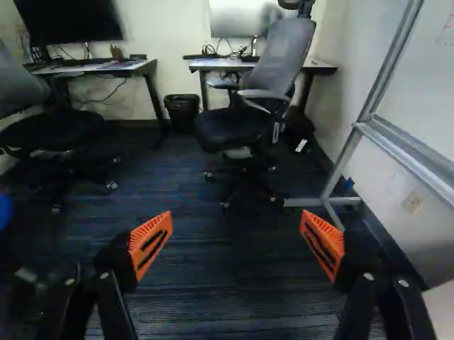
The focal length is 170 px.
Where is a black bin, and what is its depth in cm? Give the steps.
Pixel: (184, 108)
Edges: (181, 94), (181, 132)
Size in the image = 132 - 94 = 38 px
Actual size ≈ 42.3 cm
Depth = focal length × actual size / size in the image = 170 × 42.3 / 38 = 189.2 cm
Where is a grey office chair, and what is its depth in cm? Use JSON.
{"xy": [279, 60], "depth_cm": 87.6}
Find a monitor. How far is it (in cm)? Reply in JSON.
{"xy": [241, 20], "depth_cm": 147.8}
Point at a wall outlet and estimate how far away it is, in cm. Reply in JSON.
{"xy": [413, 203], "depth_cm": 83.7}
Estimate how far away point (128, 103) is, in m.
2.040
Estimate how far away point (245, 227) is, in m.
1.114
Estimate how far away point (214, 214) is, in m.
1.193
